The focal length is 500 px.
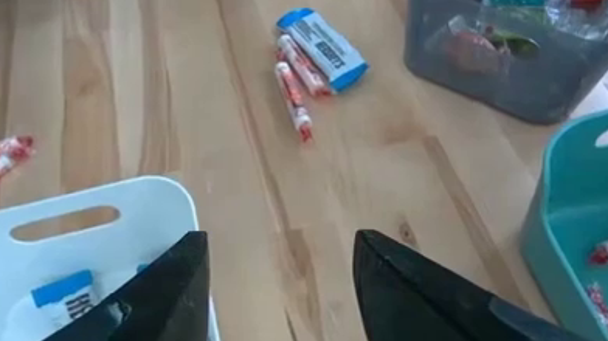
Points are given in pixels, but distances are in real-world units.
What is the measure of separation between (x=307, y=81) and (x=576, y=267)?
207 mm

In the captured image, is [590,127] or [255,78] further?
[255,78]

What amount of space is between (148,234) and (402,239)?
5.93 inches

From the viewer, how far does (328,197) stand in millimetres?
330

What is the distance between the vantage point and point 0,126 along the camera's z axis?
1.192 feet

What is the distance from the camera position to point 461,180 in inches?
13.30

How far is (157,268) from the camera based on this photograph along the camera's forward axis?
8.2cm

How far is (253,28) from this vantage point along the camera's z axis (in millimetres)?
423

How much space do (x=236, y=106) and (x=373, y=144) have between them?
0.341 ft

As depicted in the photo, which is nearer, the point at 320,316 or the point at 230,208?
the point at 320,316

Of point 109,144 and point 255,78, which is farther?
point 255,78

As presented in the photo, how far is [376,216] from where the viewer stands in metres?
0.32

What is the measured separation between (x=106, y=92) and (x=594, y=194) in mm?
341

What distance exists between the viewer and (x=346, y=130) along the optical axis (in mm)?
361

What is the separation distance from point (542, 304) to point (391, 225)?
0.297 ft

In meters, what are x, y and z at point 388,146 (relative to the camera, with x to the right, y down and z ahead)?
(0.056, -0.017, 0.353)

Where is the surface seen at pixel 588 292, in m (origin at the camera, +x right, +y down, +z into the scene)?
(0.153, 0.066, 0.291)

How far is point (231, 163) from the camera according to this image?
345 millimetres

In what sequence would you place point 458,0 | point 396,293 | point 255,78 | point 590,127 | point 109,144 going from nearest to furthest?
1. point 396,293
2. point 590,127
3. point 458,0
4. point 109,144
5. point 255,78

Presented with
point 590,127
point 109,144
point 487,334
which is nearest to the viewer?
point 487,334

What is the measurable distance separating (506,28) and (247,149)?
18.0 centimetres

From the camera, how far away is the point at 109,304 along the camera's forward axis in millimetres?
69

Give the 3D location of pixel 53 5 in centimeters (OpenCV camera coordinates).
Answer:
(-23.3, -15.4, 44.5)
